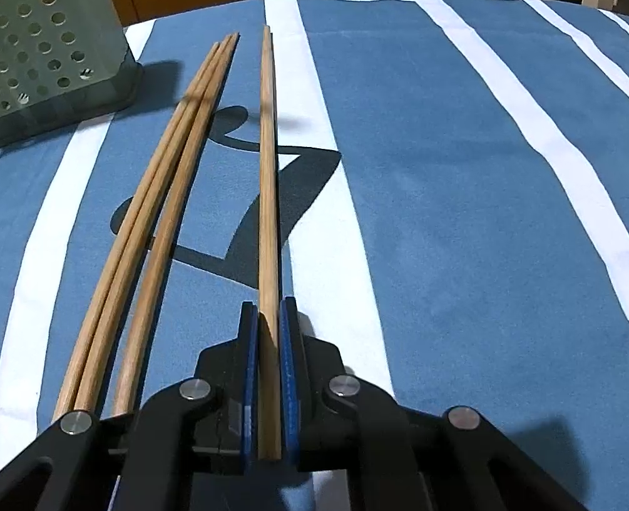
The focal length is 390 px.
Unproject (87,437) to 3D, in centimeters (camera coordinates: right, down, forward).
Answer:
(-4.2, 3.7, 5.9)

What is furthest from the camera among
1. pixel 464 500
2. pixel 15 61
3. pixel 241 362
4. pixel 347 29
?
pixel 347 29

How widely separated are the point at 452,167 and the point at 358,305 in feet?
0.27

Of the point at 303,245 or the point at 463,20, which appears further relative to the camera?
the point at 463,20

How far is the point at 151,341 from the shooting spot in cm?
13.1

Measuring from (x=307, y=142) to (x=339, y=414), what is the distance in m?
0.14

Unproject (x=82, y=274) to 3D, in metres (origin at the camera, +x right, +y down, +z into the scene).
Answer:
(-0.100, 0.011, 0.146)

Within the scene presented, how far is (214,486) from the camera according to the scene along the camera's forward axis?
10.4cm

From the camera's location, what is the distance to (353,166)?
0.17 metres

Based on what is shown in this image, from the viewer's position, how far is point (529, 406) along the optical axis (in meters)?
0.11

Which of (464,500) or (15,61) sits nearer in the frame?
(464,500)

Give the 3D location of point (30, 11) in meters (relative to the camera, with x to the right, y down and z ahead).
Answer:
(-0.155, -0.133, 0.138)

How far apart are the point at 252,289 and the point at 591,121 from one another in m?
0.22

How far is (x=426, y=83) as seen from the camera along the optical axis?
20.4 centimetres

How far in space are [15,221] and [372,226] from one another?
0.616ft

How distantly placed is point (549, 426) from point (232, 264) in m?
0.13

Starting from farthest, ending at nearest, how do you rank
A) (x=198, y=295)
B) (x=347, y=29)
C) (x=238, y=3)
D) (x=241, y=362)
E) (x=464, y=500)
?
(x=238, y=3) → (x=347, y=29) → (x=198, y=295) → (x=241, y=362) → (x=464, y=500)

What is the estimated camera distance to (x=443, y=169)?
166 millimetres

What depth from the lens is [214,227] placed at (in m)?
0.16

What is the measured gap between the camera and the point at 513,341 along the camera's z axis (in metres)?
0.12

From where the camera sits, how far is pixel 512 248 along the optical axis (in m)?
0.14

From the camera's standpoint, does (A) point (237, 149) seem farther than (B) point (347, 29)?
No

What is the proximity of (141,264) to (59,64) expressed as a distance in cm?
14.9
